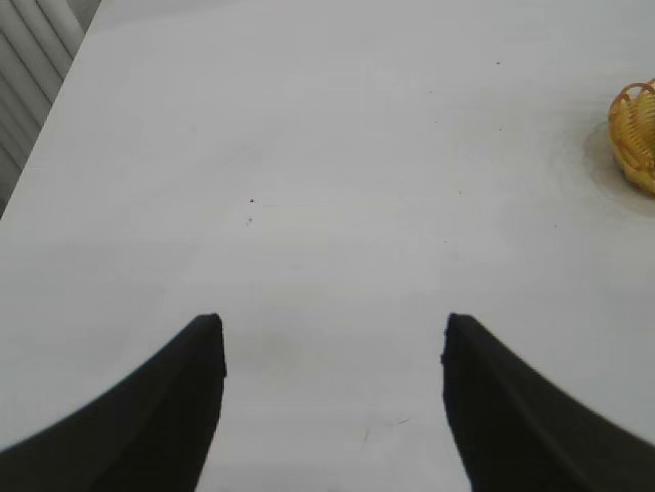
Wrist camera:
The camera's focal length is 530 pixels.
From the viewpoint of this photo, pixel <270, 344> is 0.351m away.
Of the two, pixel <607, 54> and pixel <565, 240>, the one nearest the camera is pixel <565, 240>.
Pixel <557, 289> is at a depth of 0.374m.
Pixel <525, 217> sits 0.411m from the camera.
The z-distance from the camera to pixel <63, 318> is 0.363m.
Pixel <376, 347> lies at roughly 0.350m from the camera.
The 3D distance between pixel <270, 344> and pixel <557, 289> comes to 0.203m.
